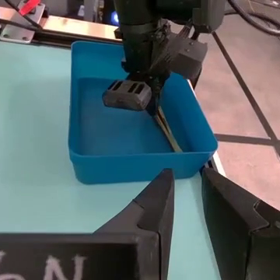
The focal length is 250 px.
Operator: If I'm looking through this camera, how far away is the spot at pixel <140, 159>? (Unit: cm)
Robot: 29.6 centimetres or so.
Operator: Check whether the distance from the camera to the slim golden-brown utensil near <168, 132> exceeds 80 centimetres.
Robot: No.
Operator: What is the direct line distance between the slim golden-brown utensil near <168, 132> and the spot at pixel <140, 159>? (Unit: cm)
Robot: It's about 13.0 centimetres.
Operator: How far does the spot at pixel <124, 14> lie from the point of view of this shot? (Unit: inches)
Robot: Roughly 11.8 inches from the viewpoint.
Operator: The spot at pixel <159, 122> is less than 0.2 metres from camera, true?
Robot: No.
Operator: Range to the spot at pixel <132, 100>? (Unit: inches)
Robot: 12.0 inches from the camera.
